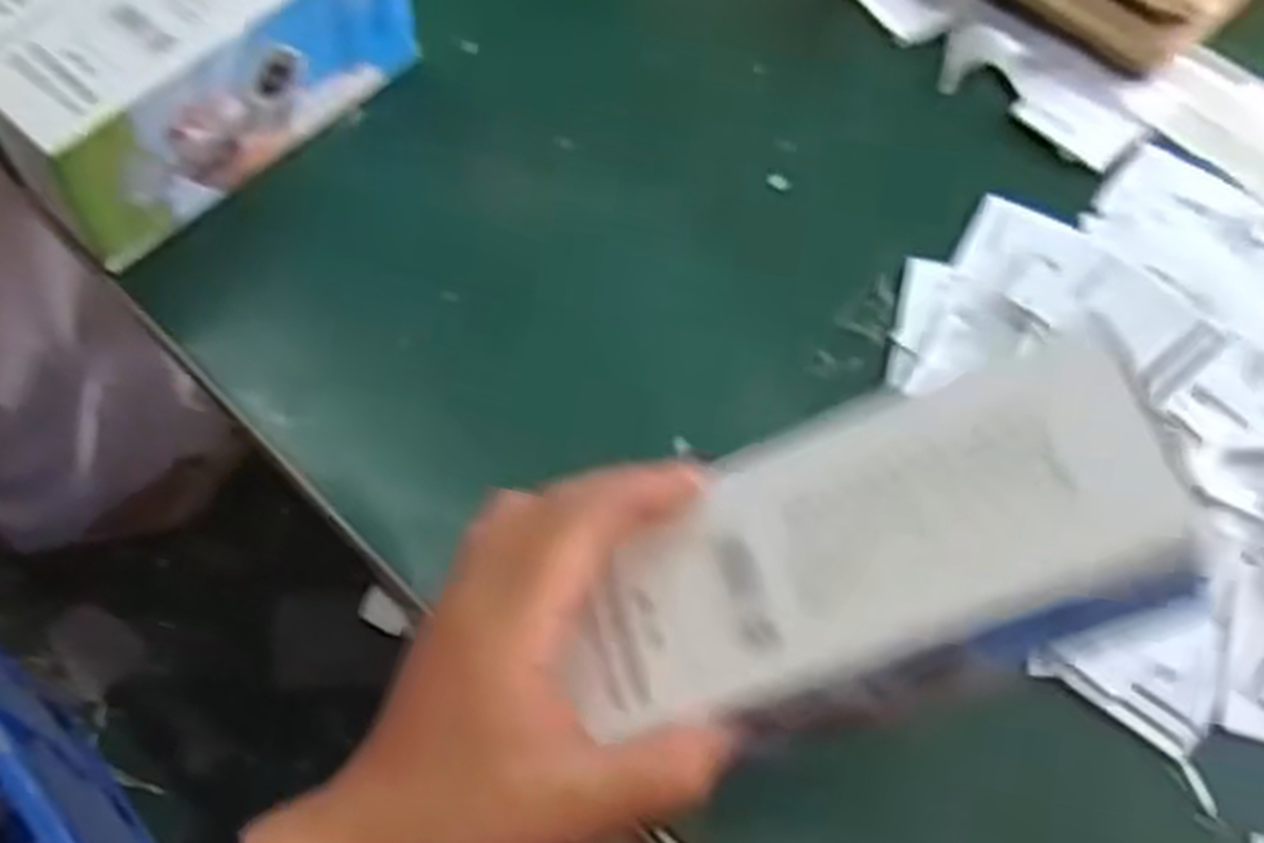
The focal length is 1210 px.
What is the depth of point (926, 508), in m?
0.322
